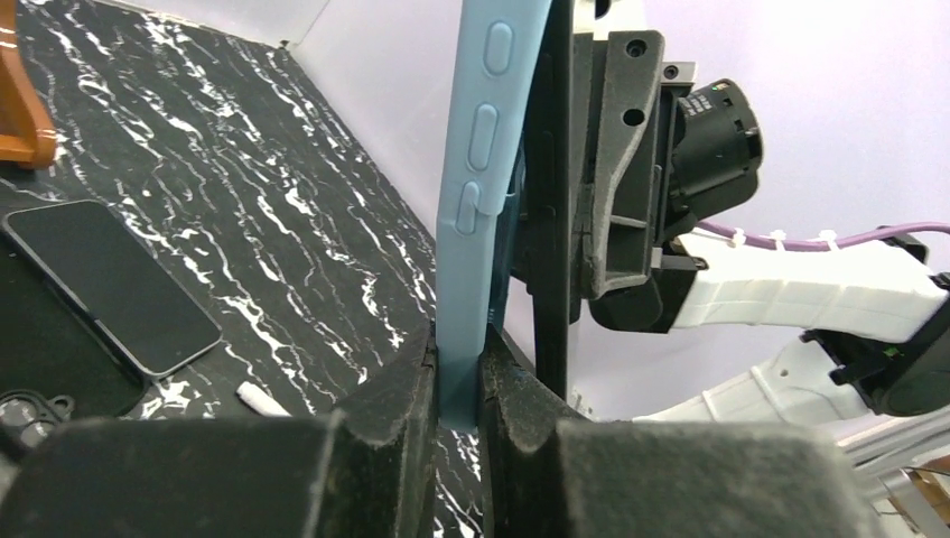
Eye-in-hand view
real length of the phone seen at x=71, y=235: 14.8 cm
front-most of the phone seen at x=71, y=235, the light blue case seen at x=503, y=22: the light blue case
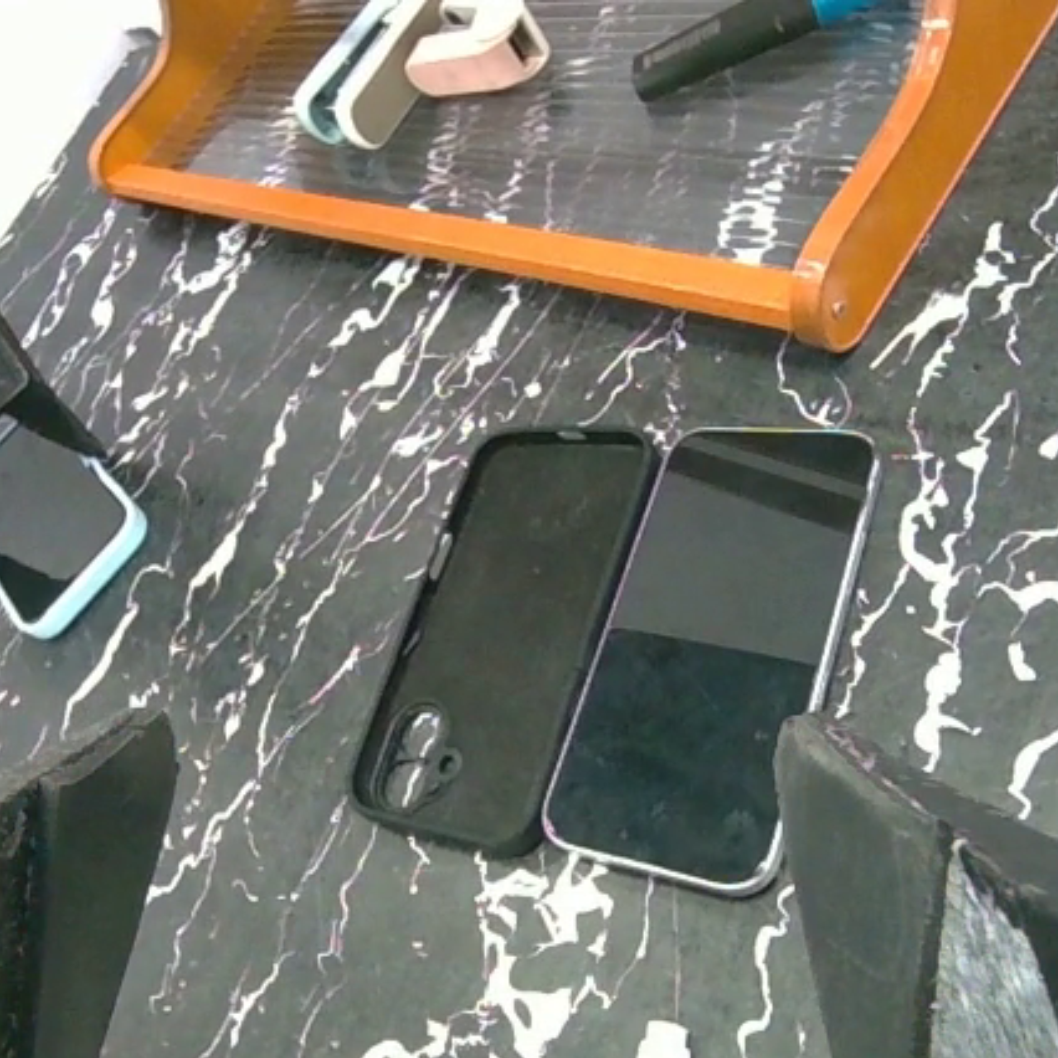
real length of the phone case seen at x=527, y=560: 15.3 cm
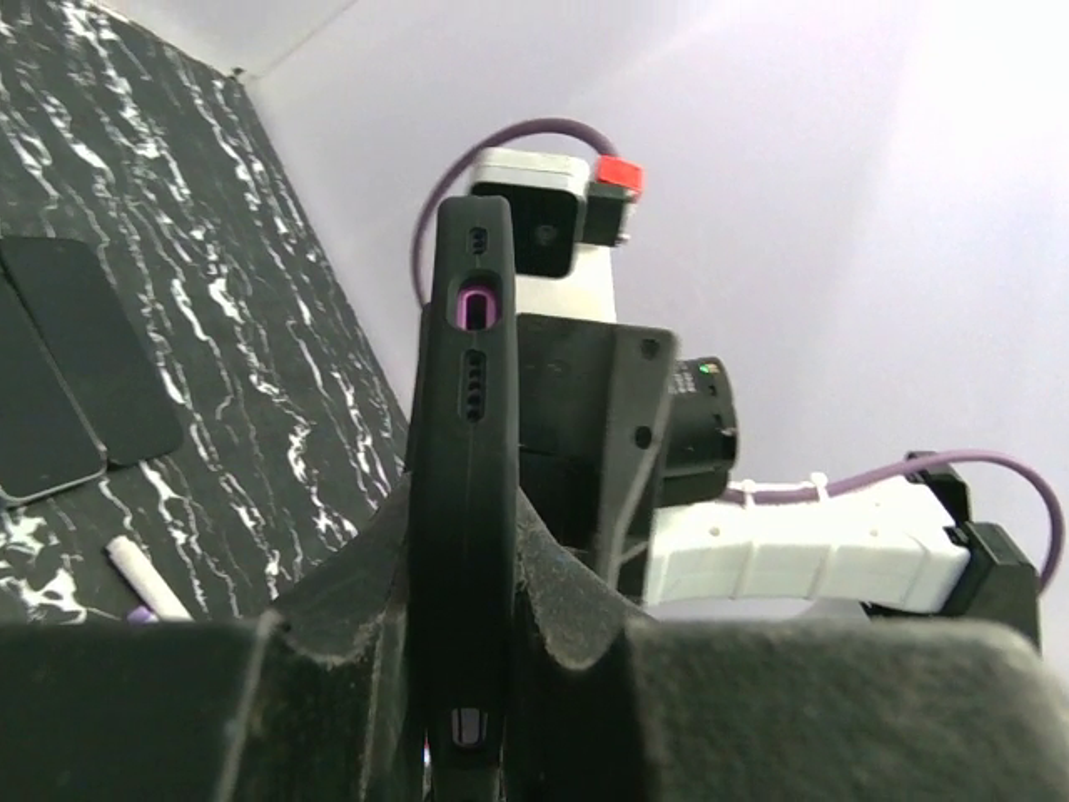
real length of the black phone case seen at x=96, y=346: 14.8 cm
